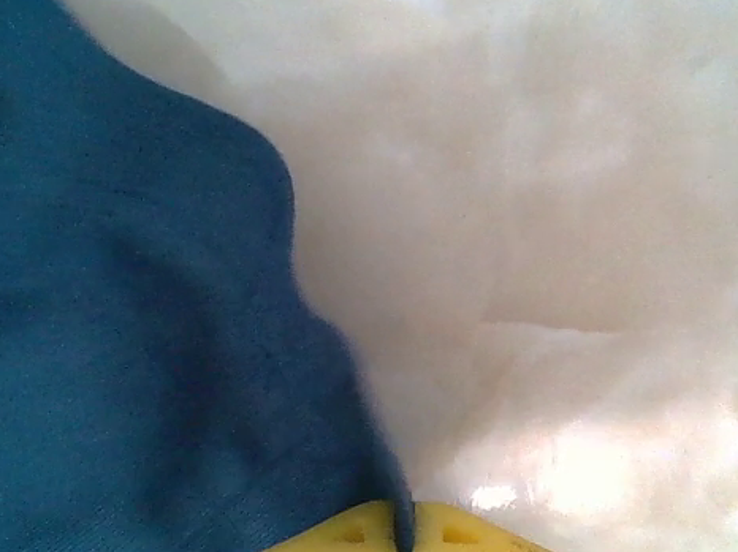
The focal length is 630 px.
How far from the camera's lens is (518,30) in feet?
0.323

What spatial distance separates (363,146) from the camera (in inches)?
4.07

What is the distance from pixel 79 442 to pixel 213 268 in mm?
40

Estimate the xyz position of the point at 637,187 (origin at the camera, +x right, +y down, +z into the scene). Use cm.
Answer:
(4.5, -1.5, 10.2)

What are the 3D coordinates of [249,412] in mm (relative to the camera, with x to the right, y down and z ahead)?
(-21, 24, 108)

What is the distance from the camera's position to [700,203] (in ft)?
0.332

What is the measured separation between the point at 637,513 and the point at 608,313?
4.0 centimetres

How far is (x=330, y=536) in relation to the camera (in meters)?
0.078

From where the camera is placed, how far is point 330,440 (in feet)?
0.356

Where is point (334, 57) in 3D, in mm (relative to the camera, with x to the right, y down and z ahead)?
(-5, -35, 101)

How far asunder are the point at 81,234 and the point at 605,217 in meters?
0.087

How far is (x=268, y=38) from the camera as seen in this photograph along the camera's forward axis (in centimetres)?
10.1

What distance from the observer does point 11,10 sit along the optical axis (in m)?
0.100

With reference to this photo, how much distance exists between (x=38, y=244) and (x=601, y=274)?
0.094m

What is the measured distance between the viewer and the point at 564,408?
110 millimetres

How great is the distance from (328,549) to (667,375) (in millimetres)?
68

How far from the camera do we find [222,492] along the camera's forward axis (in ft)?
0.363

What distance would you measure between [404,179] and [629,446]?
6.3 centimetres
